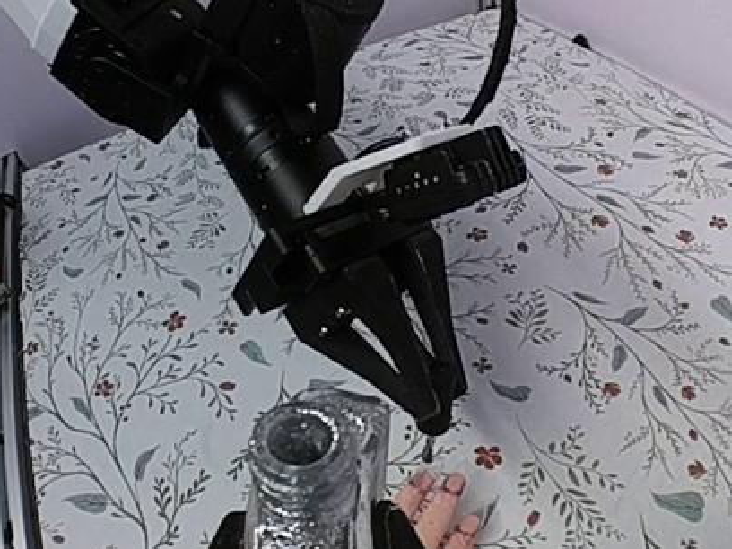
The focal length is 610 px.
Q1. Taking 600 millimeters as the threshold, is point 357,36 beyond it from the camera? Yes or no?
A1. No.

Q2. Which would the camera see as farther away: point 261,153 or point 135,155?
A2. Point 135,155 is the more distant one.

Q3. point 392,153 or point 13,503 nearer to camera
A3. Point 392,153 is closer to the camera.

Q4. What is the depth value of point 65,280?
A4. Approximately 505 millimeters.

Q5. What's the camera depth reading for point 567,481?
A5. Close to 331 millimeters.

